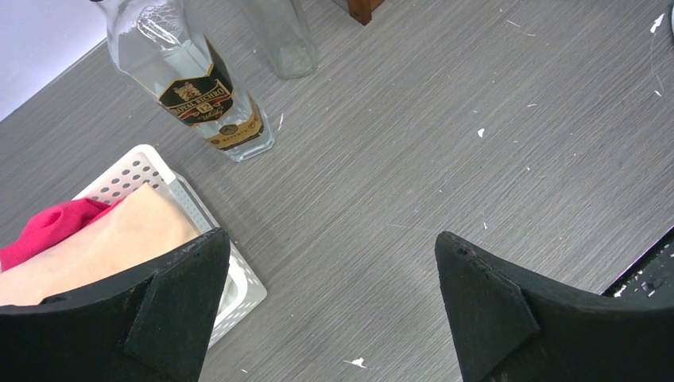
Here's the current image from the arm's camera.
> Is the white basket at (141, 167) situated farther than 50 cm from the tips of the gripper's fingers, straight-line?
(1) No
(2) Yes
1
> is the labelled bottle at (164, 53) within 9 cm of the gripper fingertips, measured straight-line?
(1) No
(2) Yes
1
